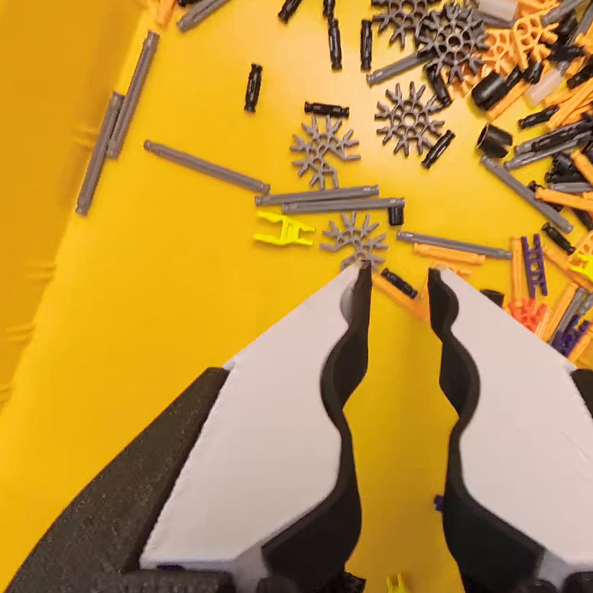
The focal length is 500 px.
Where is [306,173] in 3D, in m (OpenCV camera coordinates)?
(0.006, -0.041, 0.171)

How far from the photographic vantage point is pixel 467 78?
15.6cm

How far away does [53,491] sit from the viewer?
0.203m

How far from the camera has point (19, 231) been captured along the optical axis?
171 mm

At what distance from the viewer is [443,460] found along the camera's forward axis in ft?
0.591

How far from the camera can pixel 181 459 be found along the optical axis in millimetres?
81

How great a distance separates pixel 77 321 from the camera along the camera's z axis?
192mm

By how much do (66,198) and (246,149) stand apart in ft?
0.196

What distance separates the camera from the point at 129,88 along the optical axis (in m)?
0.174

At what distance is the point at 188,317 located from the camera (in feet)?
0.608

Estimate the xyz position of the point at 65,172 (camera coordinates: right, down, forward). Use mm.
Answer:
(-68, -38, 177)

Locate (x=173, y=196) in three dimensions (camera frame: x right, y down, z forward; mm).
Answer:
(-37, -32, 180)

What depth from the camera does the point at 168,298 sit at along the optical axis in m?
0.185
